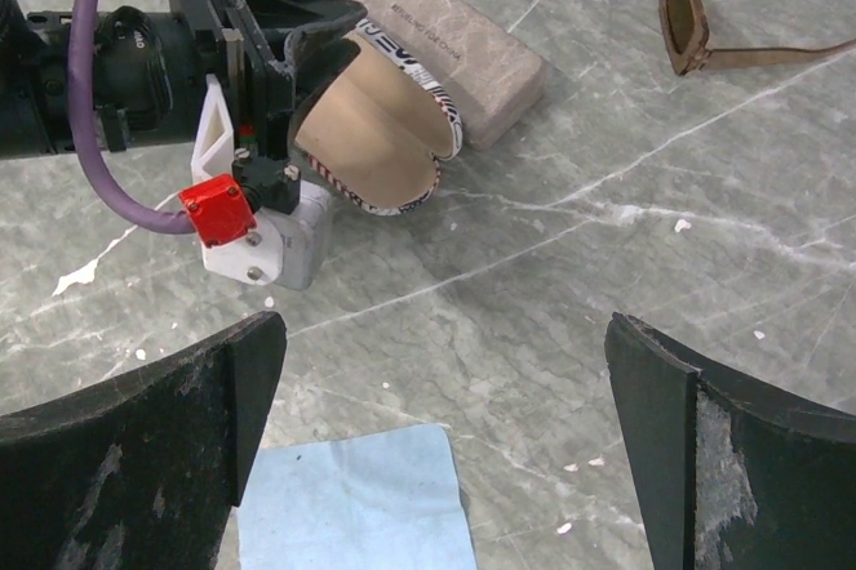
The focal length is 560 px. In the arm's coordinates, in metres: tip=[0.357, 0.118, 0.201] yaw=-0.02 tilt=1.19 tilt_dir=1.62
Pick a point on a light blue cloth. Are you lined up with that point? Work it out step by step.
Light blue cloth: at (351, 506)
Going straight down, the gripper lands at: (507, 391)
Gap right in the picture ≈ -0.092 m
Gap up in the picture ≈ -0.065 m
Picture right, in the arm's axes = (cos(yaw), sin(yaw)) = (cos(-0.02), sin(-0.02)) = (1.000, -0.020)
Picture up, in the arm's axes = (-sin(yaw), cos(yaw)) = (0.020, 1.000)
Move = gap right * picture right + gap up * picture up = -0.092 * (1.000, -0.020) + (-0.065) * (0.020, 1.000) = (-0.093, -0.063) m
New position = tip + move = (0.357, 0.118) + (-0.093, -0.063) = (0.264, 0.055) m
Length of the move = sqrt((-0.093)^2 + (-0.063)^2) = 0.112 m
Lined up (within 0.02 m)? 0.112 >= 0.02, so no
